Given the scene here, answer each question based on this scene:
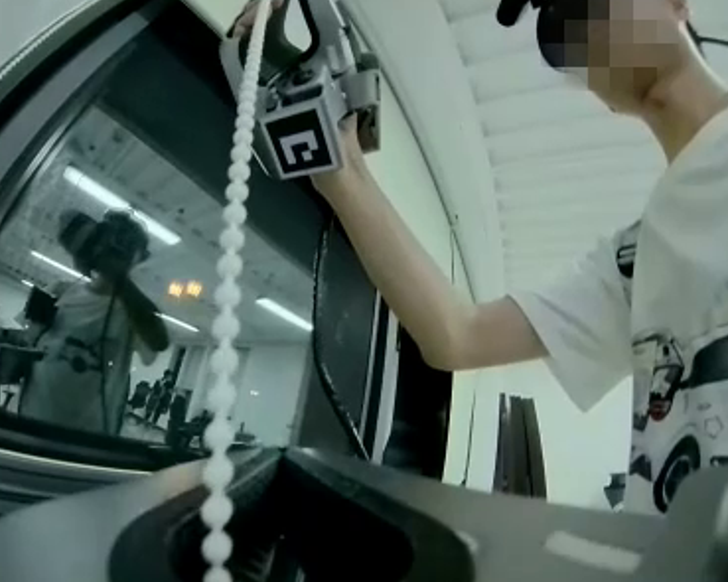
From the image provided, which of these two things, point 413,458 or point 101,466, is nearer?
point 101,466

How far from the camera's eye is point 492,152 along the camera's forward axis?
66.85 inches

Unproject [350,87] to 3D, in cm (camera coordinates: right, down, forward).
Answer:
(-0.4, -16.2, 21.6)

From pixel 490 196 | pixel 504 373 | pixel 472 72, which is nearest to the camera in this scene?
pixel 472 72

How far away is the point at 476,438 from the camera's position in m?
2.498

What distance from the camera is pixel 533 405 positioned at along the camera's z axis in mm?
2526

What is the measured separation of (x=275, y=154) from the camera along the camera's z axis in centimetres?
21.6

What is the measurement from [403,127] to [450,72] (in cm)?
31.5

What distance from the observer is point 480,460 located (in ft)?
7.845

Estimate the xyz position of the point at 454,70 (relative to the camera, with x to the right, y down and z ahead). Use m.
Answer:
(0.432, -0.936, 1.155)

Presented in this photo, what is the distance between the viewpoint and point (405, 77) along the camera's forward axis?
1.047 metres

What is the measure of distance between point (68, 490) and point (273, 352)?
1.234 feet

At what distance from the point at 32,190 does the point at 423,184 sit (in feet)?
4.359

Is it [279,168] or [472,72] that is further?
[472,72]

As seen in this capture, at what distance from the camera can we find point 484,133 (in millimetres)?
1591

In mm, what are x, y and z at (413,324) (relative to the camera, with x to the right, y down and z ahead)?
(57, 38, 347)

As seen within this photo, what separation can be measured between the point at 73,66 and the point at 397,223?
39.9 cm

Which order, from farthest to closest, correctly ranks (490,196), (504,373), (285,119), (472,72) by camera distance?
(504,373) → (490,196) → (472,72) → (285,119)

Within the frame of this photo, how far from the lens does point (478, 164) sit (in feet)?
5.039

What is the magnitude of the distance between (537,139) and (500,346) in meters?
1.750

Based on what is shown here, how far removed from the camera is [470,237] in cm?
193.1

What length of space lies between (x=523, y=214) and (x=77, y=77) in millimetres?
2408

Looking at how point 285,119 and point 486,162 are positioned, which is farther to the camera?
point 486,162
